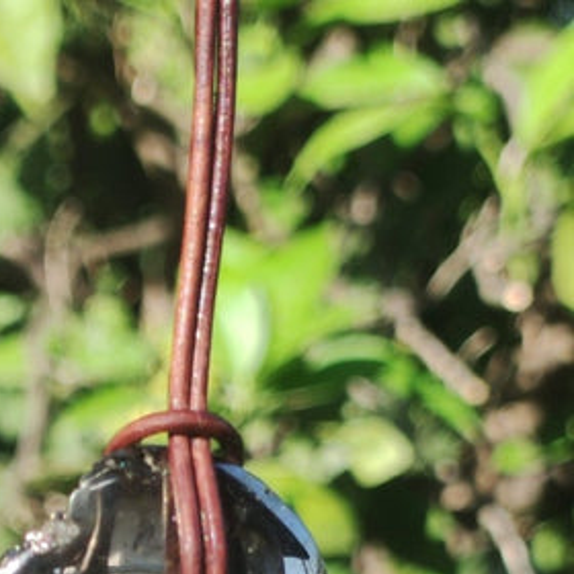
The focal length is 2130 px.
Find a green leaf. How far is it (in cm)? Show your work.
Position in the image: (349, 138)
Opposite edges: (288, 177), (433, 105)
Apparent size = √((433 - 288)² + (177 - 105)²) = 162 px
Real size ≈ 5.5 cm
Depth = focal length × real size / apparent size = 2130 × 5.5 / 162 = 72.3 cm
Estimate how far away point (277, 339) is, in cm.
67.6
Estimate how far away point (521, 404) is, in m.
0.850
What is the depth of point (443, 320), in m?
0.864
